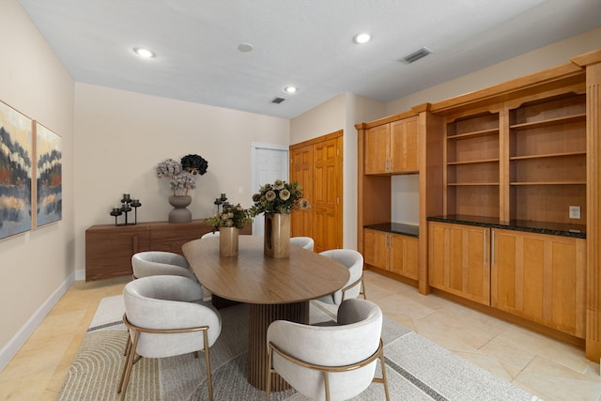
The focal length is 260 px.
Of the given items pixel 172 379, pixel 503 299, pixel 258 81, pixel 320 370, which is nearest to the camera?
pixel 320 370

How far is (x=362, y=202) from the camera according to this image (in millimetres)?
3982

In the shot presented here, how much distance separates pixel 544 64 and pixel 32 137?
5.00 meters

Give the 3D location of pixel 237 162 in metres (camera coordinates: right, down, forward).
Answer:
(-1.15, -0.68, 4.73)

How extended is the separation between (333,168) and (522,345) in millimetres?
2977

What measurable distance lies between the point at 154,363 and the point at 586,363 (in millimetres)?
3144

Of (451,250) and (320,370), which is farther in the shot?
(451,250)

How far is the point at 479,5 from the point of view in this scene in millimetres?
2094

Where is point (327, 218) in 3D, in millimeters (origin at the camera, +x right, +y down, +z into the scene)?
(450, 300, 4375)

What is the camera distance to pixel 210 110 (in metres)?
4.49

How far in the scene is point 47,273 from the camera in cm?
270

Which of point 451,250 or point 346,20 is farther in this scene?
point 451,250

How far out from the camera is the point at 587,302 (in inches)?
77.0

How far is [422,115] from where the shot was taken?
10.4ft

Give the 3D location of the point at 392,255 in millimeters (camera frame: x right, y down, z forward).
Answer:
(1277, 765, 3590)

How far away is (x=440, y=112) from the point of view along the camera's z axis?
318 cm

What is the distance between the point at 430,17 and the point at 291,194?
6.44 ft

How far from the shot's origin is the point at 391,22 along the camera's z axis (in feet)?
7.53

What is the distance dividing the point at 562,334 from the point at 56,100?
5.47 m

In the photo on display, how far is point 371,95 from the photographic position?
4047 millimetres

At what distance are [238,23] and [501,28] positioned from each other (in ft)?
7.91

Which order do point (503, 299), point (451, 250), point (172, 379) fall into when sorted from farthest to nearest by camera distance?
point (451, 250)
point (503, 299)
point (172, 379)

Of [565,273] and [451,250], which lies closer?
[565,273]
